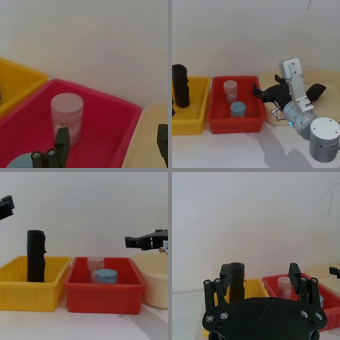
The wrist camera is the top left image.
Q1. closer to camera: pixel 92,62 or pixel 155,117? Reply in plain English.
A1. When pixel 92,62 and pixel 155,117 are compared by distance to the camera, the closer is pixel 155,117.

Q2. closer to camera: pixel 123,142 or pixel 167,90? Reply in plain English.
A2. When pixel 123,142 and pixel 167,90 are compared by distance to the camera, the closer is pixel 123,142.

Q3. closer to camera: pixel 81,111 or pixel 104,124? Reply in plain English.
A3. When pixel 81,111 and pixel 104,124 are compared by distance to the camera, the closer is pixel 81,111.

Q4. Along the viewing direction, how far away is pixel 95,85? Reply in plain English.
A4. Pixel 95,85 has a depth from the camera of 499 mm.

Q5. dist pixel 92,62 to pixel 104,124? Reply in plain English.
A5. Going straight from pixel 92,62 to pixel 104,124 covers 147 mm.

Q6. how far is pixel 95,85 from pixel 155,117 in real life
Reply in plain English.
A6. The real-world distance between pixel 155,117 and pixel 95,85 is approximately 172 mm.

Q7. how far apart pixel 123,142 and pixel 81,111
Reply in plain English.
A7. The distance from pixel 123,142 to pixel 81,111 is 82 mm.

